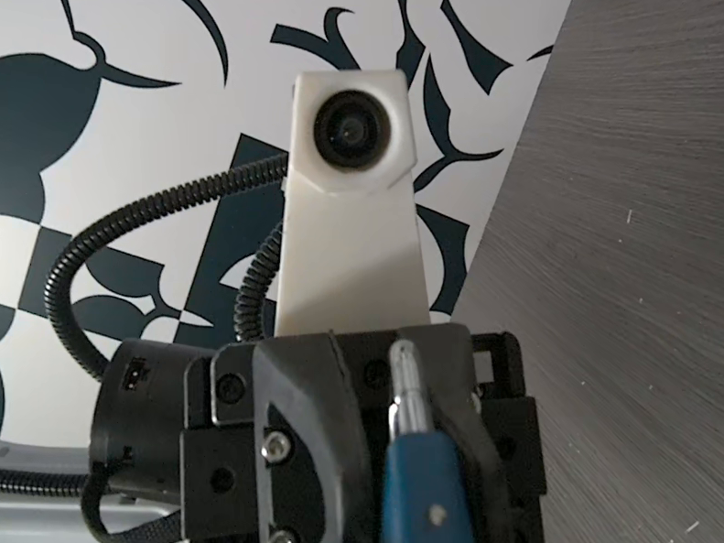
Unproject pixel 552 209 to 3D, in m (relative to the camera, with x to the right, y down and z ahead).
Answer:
(0.177, -0.055, 0.563)

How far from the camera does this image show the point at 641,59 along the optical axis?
490 mm

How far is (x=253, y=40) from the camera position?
67.2 cm

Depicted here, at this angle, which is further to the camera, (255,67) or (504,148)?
(504,148)

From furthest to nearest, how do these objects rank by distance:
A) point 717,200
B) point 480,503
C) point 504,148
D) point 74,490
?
point 504,148 → point 717,200 → point 74,490 → point 480,503

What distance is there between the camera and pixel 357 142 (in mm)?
174

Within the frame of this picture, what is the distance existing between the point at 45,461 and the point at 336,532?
10.65 inches

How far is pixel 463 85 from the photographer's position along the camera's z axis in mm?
720

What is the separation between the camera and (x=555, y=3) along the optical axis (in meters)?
0.709

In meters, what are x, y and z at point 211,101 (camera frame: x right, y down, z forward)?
(-0.166, -0.178, 0.682)

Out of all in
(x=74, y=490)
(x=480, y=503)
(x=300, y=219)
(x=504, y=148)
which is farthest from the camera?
(x=504, y=148)

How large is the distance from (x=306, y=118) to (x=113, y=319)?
0.625m

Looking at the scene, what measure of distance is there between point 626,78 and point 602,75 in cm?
4.0

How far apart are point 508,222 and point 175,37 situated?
40.2 cm

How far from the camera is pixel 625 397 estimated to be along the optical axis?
402 mm

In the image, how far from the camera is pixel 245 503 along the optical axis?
0.171 meters

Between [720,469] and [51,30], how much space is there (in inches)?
26.97

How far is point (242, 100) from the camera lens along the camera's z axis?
68.7 cm

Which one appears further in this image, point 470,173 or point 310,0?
point 470,173

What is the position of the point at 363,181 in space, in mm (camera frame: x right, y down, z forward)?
(1, -24, 174)

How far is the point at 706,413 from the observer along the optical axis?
0.337 m

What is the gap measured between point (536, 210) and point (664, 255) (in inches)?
7.73

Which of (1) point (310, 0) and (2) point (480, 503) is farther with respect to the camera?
(1) point (310, 0)
